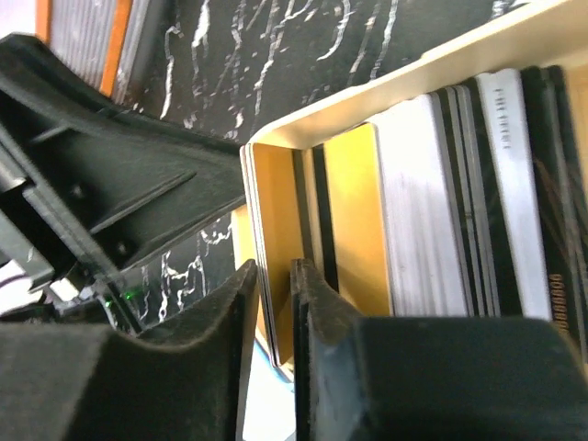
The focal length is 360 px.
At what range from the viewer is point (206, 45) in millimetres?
234

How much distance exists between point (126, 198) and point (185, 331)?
96 millimetres

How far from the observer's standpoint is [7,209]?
13.1 centimetres

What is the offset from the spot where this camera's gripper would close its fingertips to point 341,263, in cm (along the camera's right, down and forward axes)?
(2.7, -0.1, 0.1)

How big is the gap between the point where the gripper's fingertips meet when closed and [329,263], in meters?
0.023

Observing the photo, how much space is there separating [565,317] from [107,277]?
0.549ft

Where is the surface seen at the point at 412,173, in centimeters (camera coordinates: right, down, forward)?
(4.0, -1.7, 12.4)

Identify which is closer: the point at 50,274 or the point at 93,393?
the point at 93,393

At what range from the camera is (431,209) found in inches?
4.82

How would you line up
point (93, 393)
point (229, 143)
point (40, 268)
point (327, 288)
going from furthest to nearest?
point (229, 143), point (40, 268), point (327, 288), point (93, 393)

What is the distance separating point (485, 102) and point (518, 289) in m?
0.061

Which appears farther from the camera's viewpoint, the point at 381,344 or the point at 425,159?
the point at 425,159

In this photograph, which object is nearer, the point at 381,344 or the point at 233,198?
the point at 381,344

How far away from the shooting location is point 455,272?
12.3cm

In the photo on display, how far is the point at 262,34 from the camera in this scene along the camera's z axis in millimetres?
197

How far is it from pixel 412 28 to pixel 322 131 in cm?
5.3

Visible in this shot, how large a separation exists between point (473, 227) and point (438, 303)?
0.029 meters

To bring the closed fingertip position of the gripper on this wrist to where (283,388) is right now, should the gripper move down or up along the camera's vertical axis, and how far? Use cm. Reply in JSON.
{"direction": "down", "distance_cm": 9.4}

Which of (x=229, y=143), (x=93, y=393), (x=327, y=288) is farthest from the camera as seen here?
(x=229, y=143)

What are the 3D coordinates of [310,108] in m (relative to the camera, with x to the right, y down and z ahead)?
(0.006, -0.042, 0.131)

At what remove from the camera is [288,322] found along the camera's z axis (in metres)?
0.147

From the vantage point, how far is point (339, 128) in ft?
0.463

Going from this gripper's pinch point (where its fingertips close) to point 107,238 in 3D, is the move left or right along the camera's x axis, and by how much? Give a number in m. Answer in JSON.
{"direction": "left", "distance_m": 0.070}

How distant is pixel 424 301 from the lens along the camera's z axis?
128 mm

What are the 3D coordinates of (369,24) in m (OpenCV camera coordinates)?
(0.032, -0.085, 0.152)

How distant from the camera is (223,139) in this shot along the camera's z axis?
17.3 centimetres

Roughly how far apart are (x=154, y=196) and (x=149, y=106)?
0.192 m
